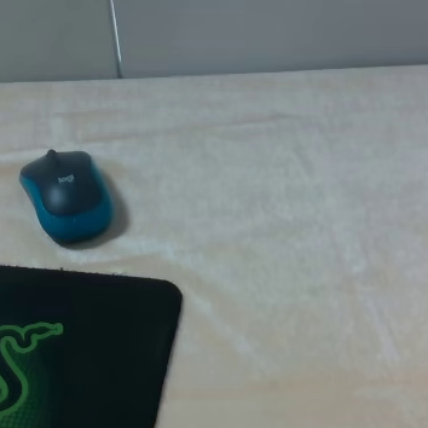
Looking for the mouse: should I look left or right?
left
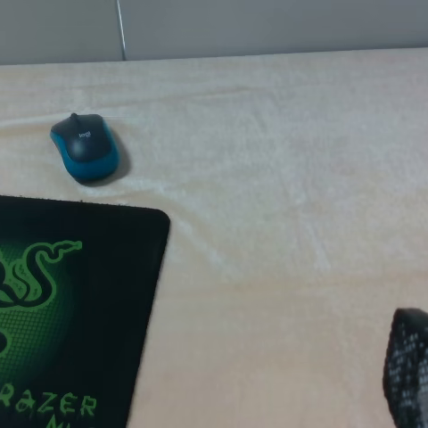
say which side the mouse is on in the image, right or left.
left
